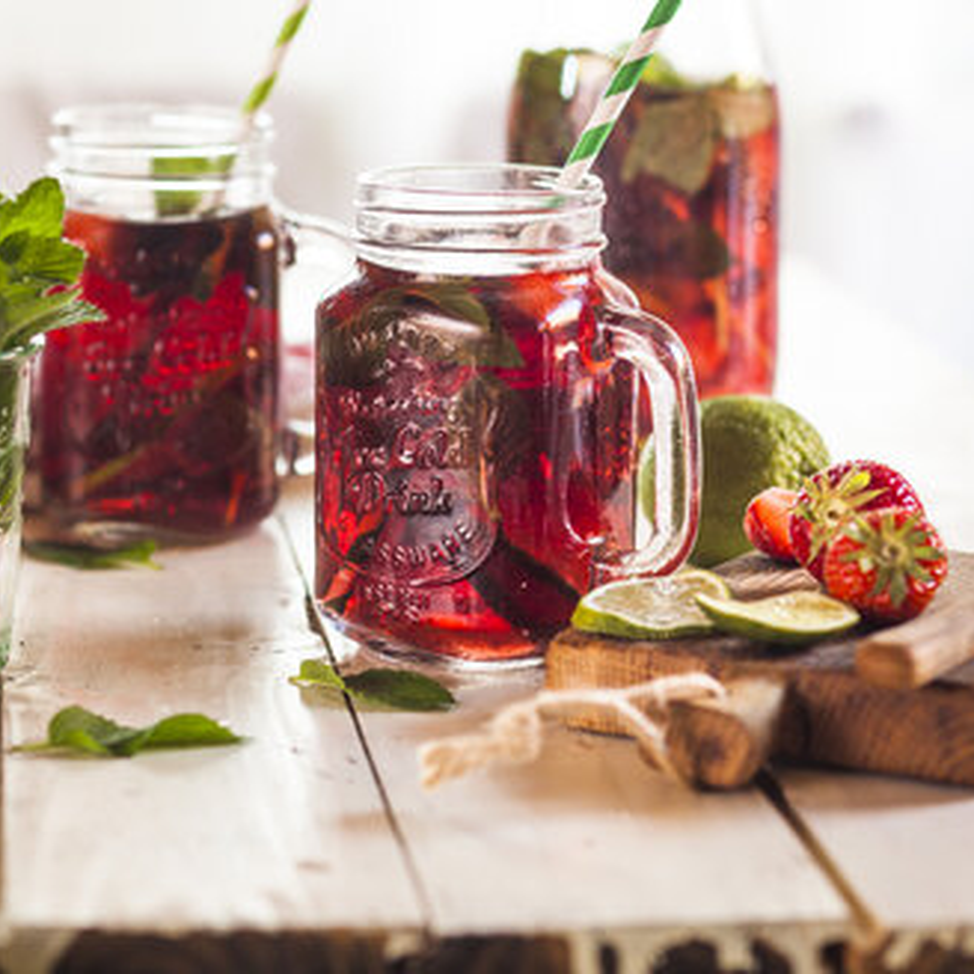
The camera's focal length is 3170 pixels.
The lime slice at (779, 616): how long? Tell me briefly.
1.6 inches end to end.

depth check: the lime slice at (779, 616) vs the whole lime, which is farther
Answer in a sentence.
The whole lime is the farther one.

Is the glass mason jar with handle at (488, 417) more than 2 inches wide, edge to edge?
Yes

